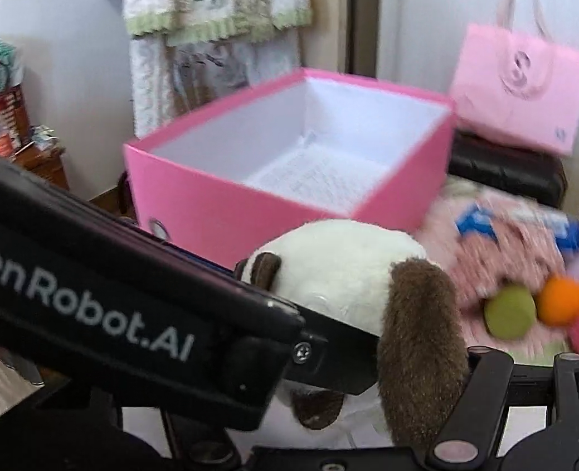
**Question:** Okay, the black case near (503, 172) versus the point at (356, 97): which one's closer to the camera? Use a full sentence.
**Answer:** Between the black case near (503, 172) and the point at (356, 97), the lens is nearest to the point at (356, 97).

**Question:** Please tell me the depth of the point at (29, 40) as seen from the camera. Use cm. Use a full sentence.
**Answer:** The point at (29, 40) sits 110.7 centimeters from the camera.

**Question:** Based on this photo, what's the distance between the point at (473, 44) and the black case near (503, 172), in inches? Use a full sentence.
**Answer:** The straight-line distance between the point at (473, 44) and the black case near (503, 172) is 12.6 inches.

